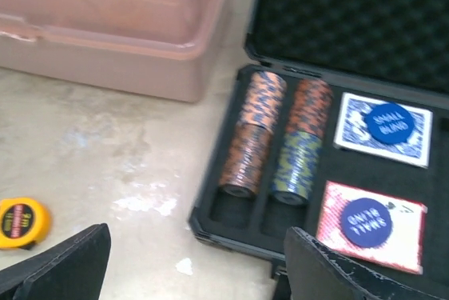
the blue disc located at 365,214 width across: 2 inches
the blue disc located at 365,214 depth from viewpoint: 12 inches
